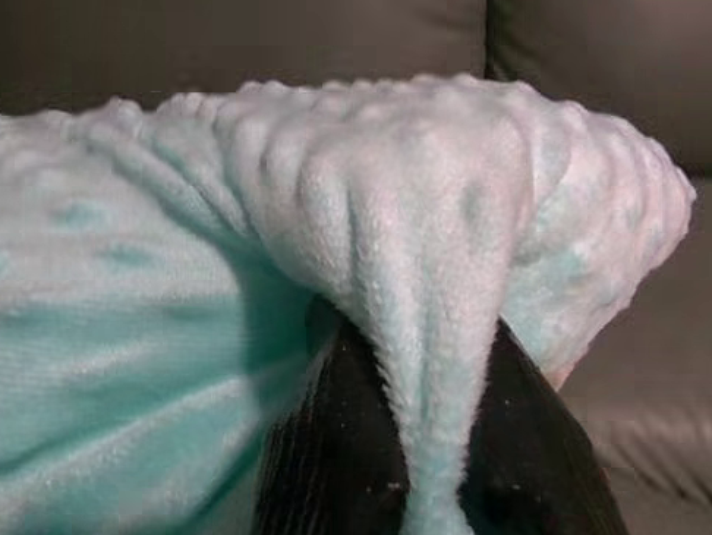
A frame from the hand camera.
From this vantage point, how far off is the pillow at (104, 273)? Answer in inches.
4.1
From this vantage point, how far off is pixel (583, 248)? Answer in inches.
4.6
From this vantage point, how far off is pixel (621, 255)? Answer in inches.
5.0
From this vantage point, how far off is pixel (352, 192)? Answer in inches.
3.0
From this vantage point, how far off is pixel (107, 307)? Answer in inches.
4.0
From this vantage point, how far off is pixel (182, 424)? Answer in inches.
4.1
